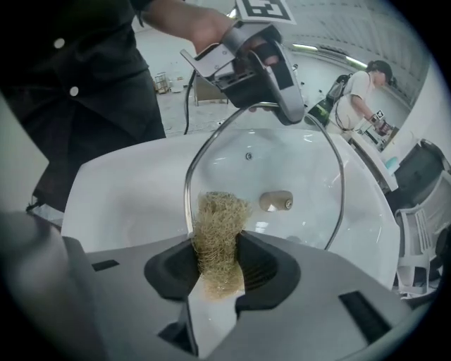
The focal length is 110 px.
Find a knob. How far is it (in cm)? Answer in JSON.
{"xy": [276, 201], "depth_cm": 16.6}
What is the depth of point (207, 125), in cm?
181.6
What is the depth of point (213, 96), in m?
2.239
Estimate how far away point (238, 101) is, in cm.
15.1
